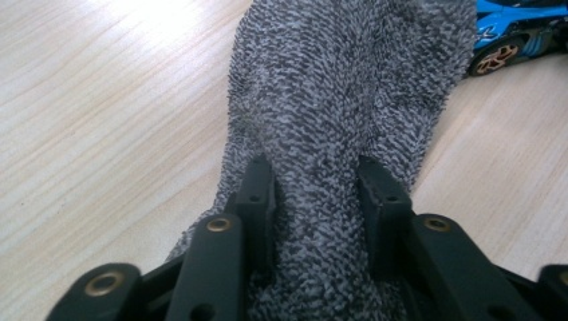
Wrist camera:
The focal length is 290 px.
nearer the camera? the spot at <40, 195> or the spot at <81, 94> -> the spot at <40, 195>
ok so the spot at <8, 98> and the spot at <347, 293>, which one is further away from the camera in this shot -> the spot at <8, 98>
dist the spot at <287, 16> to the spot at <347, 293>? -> 8.4 centimeters
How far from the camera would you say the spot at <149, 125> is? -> 13.6 centimeters
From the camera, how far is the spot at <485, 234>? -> 11.1 centimeters
